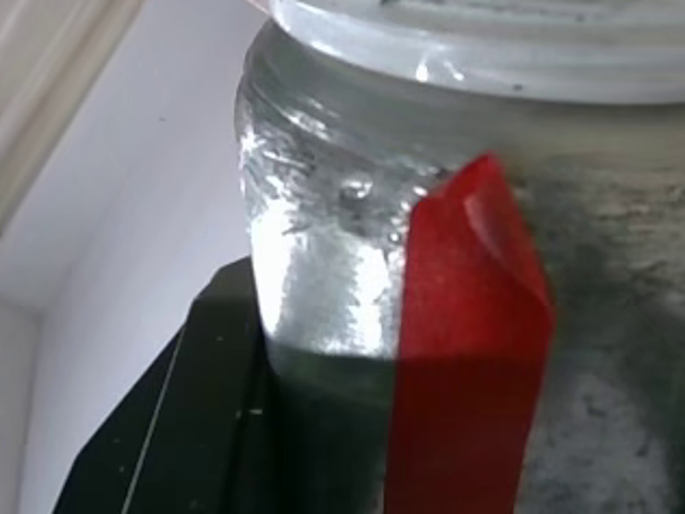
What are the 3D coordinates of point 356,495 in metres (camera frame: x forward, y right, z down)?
(0.069, 0.001, 0.019)

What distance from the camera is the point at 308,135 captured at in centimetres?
6.2

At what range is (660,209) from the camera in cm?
5.6

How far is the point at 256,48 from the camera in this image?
69 millimetres

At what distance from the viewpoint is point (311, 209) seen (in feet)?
0.206

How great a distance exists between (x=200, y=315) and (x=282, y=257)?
15 mm

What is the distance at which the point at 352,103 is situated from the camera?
0.196 feet

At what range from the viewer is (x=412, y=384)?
0.062m

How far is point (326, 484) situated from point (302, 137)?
0.028m

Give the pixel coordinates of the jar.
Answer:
(538, 332)

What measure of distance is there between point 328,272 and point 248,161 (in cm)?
1.2

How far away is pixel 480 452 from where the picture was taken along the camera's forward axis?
0.062 meters

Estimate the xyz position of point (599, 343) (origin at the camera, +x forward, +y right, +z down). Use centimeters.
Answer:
(5.8, 1.8, 0.6)

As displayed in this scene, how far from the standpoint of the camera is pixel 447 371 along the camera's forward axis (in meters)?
0.060

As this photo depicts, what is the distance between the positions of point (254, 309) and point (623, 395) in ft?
0.108
